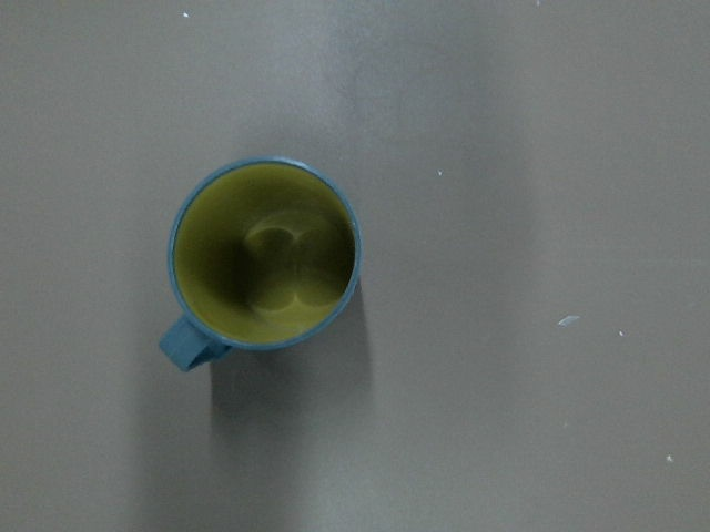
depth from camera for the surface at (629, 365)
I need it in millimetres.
306mm

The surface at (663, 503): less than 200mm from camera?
No

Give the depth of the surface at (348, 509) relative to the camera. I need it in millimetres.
301mm

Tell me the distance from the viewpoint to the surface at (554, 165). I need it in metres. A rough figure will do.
0.32m

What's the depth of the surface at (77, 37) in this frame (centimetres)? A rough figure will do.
33cm

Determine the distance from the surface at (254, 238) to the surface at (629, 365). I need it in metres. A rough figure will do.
0.24m

